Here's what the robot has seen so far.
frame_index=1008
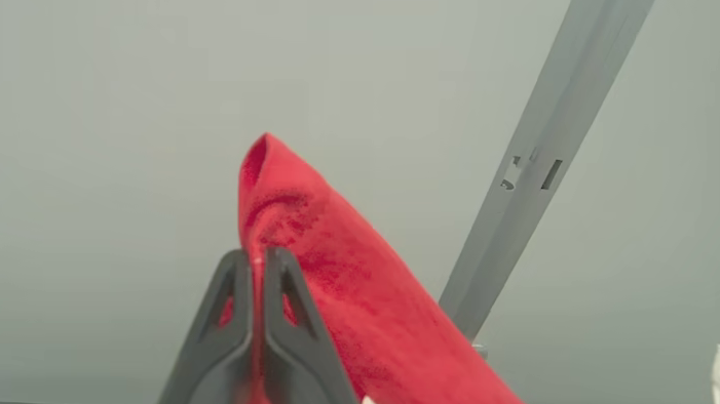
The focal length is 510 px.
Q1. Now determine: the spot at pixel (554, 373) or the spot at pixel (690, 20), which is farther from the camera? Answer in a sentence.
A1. The farther one is the spot at pixel (554, 373).

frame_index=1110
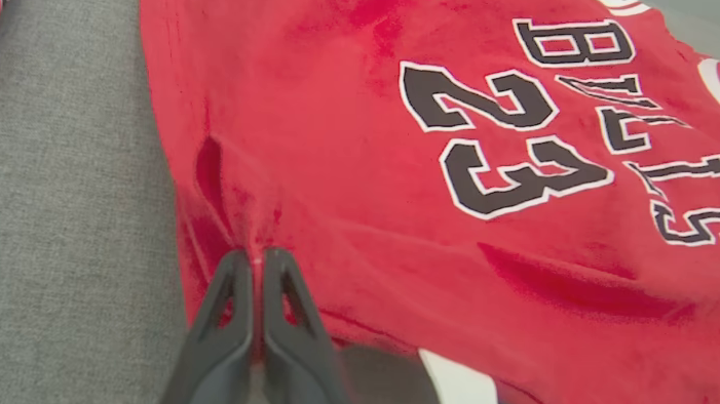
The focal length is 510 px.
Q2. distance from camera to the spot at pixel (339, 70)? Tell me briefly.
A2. Estimated at 9.9 inches.

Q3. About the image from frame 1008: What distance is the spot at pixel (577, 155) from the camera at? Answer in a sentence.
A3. That's 22.1 inches.

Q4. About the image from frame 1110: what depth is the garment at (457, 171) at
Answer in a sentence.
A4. It's about 9.7 inches away.

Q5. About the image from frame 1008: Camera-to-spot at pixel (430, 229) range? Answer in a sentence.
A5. That's 22.3 inches.

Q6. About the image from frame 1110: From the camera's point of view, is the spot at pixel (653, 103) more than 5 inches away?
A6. yes

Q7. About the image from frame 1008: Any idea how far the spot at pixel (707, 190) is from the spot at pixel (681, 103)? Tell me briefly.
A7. Somewhere around 4.7 inches.

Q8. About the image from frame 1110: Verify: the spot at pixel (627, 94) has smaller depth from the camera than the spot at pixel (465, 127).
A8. no

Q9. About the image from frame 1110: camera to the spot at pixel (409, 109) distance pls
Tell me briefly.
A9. Approximately 10.2 inches.

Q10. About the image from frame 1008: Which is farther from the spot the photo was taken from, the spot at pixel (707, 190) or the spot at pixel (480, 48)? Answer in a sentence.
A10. The more distant is the spot at pixel (707, 190).

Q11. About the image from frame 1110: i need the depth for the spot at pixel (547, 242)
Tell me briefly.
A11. Maybe 9.4 inches.

